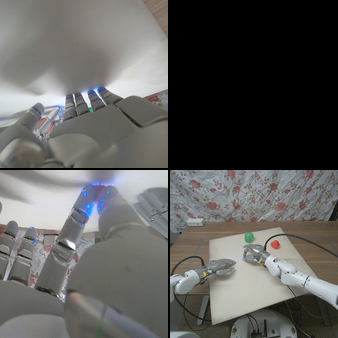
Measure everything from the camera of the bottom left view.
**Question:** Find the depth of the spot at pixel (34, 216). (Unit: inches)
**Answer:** 11.3

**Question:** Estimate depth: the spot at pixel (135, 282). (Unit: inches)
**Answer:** 2.2

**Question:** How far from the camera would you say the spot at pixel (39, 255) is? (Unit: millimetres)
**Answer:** 729

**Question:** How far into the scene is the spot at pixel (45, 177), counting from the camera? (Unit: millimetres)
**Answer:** 135

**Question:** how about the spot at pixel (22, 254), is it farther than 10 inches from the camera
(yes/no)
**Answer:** No.

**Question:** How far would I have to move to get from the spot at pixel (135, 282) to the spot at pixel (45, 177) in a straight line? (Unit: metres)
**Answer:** 0.113

